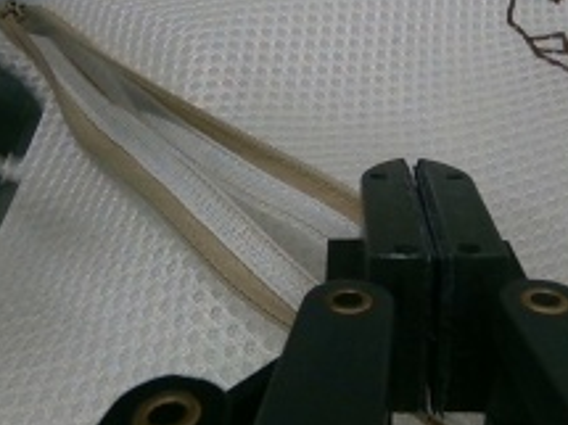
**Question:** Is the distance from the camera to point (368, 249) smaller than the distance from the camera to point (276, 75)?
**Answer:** Yes.

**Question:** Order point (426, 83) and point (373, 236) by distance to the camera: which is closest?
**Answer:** Point (373, 236), I think.

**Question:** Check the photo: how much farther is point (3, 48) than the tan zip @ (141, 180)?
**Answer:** Approximately 4.2 cm.

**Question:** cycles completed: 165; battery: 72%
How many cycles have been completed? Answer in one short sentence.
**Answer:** 165 cycles have been completed.

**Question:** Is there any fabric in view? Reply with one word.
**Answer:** Yes

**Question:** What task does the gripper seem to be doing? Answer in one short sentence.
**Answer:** It seems to be working on opening or closing a zip.

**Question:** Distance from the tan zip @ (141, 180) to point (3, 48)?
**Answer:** Looks like 8.1 cm.

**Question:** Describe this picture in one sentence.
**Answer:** A black gripper with its fingers together is over white, textured mesh fabric that has an open, tan-edged zip running across it.

